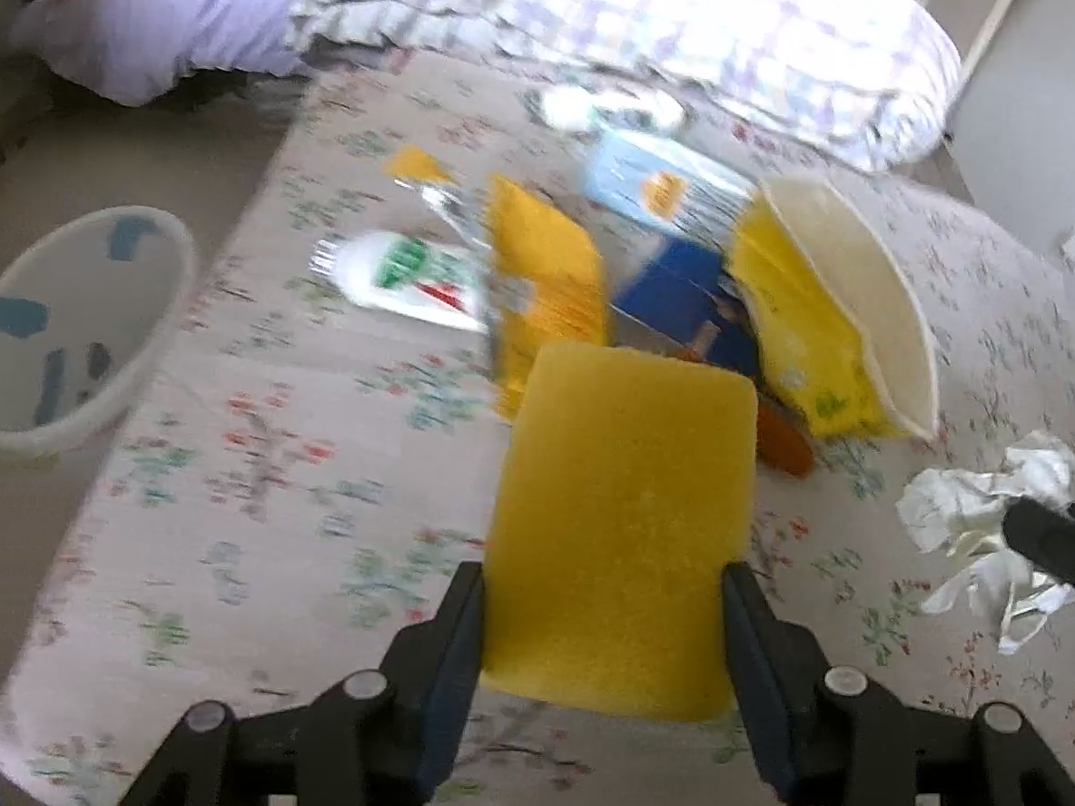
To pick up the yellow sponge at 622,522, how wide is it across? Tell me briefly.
Looks like 5.5 centimeters.
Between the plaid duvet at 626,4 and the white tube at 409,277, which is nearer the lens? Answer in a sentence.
The white tube is nearer.
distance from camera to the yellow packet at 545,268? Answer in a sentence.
That's 23.0 centimeters.
